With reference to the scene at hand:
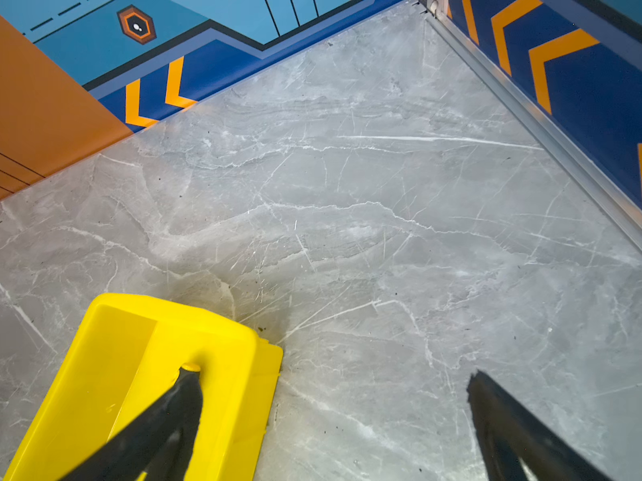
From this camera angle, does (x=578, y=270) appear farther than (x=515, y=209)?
No

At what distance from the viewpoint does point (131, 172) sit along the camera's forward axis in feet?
1.49

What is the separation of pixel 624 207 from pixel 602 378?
0.18 m

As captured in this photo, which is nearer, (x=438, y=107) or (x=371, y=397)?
(x=371, y=397)

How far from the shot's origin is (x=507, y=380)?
20.9 centimetres

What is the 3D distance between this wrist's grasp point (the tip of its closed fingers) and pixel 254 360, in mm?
123

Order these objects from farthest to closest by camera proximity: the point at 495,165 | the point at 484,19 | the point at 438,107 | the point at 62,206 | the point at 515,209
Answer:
the point at 62,206
the point at 484,19
the point at 438,107
the point at 495,165
the point at 515,209

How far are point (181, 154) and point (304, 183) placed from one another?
0.23 meters

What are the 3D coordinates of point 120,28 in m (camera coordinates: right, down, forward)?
(-0.292, -0.292, 0.404)

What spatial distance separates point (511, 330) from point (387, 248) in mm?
125

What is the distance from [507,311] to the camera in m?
0.23

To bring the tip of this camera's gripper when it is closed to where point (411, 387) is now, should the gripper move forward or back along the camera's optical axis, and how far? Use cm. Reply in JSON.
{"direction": "forward", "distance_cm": 13.2}

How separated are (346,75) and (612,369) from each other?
0.42 m

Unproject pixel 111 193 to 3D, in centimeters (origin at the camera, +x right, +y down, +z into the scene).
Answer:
(-33.2, -7.1, 44.8)

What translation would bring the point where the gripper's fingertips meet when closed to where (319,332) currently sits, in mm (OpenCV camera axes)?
(-5, 36, 172)

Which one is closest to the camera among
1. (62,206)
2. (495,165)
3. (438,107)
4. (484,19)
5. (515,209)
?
(515,209)

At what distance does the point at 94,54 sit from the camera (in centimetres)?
42.1

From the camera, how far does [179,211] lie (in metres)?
0.39

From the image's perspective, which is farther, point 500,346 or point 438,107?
point 438,107

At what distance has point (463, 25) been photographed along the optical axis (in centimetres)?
42.4

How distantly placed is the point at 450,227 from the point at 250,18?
0.43 m

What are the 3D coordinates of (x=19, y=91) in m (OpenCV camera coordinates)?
(-0.464, -0.217, 0.437)

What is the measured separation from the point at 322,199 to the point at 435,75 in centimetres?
22.2

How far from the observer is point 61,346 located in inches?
14.03

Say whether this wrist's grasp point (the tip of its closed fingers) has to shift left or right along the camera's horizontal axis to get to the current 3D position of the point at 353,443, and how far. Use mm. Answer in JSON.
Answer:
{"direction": "right", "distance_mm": 23}

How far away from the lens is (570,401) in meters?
0.19

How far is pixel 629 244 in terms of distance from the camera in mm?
216
